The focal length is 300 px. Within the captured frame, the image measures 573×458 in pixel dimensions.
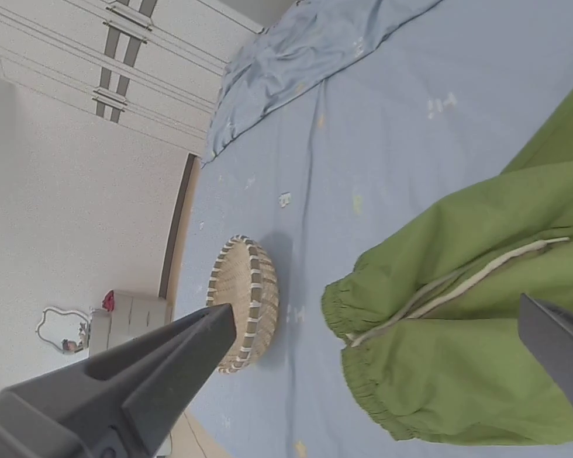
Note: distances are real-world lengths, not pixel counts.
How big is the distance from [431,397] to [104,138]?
295.7cm

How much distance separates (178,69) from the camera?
150.2 cm

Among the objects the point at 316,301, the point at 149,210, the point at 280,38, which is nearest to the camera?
the point at 316,301

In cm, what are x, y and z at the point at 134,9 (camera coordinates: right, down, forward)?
(-74.9, -91.7, 111.2)

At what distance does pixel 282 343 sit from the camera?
22.88 inches

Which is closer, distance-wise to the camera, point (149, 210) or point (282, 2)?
point (282, 2)

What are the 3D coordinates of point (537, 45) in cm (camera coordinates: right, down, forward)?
(29.9, -21.5, 23.8)

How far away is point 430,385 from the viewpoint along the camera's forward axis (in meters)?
0.246

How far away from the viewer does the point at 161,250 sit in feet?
11.477

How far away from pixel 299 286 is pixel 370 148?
0.281 m

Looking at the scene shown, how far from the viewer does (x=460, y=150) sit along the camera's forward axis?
12.96 inches

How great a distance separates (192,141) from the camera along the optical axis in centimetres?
232.6

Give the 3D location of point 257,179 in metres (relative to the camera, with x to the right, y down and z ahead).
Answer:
(-0.081, -0.134, 0.837)

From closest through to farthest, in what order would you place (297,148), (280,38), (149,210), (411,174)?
(411,174), (297,148), (280,38), (149,210)

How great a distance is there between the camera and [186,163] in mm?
3568

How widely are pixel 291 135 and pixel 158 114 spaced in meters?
1.629

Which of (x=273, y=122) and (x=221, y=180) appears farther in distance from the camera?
(x=221, y=180)

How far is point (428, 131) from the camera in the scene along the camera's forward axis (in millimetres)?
378

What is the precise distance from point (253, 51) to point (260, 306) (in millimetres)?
956

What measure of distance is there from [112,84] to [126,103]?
0.185 metres

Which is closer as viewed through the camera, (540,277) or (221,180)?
(540,277)

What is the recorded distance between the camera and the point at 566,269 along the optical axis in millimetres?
171

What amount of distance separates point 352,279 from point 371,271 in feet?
0.094
